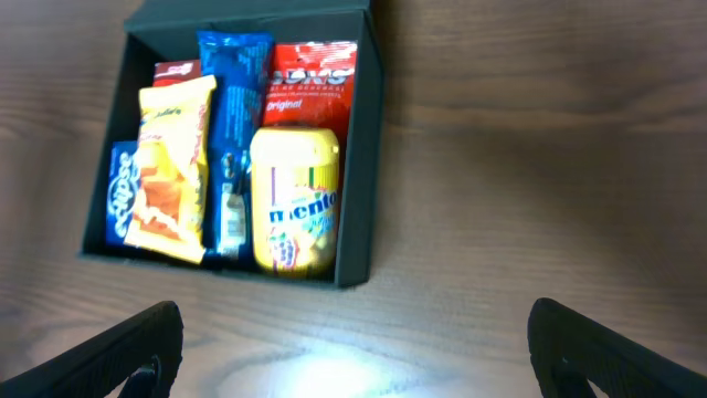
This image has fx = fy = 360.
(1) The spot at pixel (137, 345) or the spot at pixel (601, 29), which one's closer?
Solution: spot at pixel (137, 345)
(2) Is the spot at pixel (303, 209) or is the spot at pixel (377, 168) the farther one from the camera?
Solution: spot at pixel (377, 168)
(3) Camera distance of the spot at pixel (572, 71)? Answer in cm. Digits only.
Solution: 27.0
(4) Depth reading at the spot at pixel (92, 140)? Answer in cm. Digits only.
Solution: 37.0
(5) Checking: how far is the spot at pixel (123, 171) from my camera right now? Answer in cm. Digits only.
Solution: 25.8
